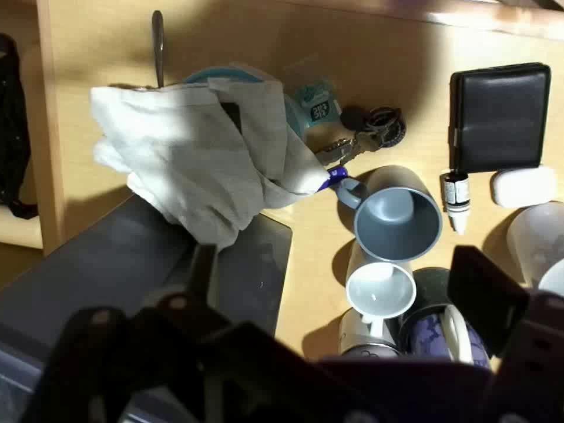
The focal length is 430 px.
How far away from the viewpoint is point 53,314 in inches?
11.51

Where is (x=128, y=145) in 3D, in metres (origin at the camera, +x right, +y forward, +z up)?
(-0.151, 0.415, 0.065)

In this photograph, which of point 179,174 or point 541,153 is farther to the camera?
point 541,153

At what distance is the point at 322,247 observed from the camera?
1.916ft

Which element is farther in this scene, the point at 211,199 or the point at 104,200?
the point at 104,200

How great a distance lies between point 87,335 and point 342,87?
0.446 m

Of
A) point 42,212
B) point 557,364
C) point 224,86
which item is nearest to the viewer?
point 557,364

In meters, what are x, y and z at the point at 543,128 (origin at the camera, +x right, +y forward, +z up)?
(0.266, 0.461, 0.085)

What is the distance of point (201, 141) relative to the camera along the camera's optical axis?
0.434 meters

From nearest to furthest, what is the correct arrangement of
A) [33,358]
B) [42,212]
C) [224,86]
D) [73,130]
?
1. [33,358]
2. [224,86]
3. [73,130]
4. [42,212]

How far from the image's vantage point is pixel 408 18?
457 millimetres

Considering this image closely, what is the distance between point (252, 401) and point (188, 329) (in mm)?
27

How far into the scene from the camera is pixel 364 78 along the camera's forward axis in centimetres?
48.6

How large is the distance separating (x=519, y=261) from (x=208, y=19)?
0.439m

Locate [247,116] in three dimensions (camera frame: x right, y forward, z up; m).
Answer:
(-0.036, 0.433, 0.096)

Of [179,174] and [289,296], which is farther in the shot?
[289,296]

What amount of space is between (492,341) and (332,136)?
401 millimetres

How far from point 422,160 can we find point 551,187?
13.9 centimetres

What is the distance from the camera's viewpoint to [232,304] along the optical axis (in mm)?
387

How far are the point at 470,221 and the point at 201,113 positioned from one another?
0.344 m

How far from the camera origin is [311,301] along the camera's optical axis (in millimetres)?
622

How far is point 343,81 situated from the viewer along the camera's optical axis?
0.491m

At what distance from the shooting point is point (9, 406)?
23.4 cm
